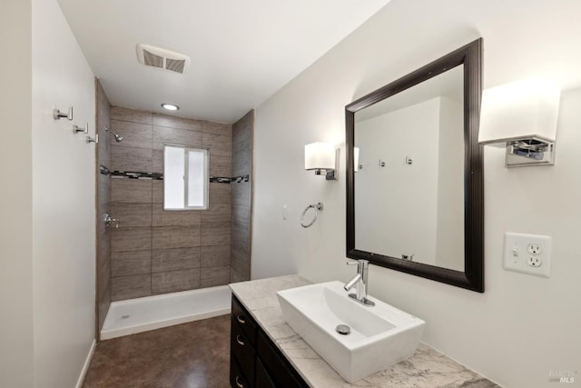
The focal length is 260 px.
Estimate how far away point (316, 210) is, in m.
1.927
